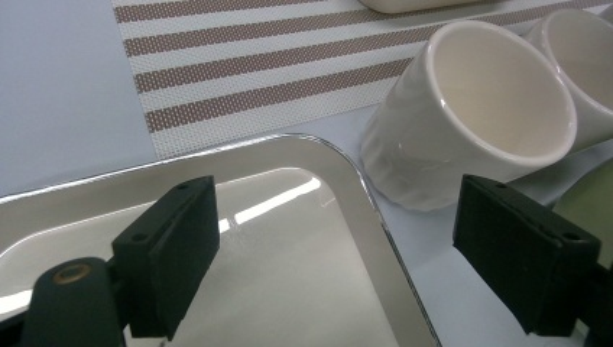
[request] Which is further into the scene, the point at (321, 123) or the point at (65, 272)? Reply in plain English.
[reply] The point at (321, 123) is deeper.
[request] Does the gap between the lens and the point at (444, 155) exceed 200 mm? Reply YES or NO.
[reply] NO
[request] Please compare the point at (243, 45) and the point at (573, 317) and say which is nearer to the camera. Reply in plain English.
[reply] That would be the point at (573, 317).
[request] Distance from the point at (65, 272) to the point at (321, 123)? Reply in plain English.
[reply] Close to 131 mm.
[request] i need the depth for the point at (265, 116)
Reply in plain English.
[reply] Maybe 164 mm.
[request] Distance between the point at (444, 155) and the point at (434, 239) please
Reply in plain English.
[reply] It comes to 63 mm.
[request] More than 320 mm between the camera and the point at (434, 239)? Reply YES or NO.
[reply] NO
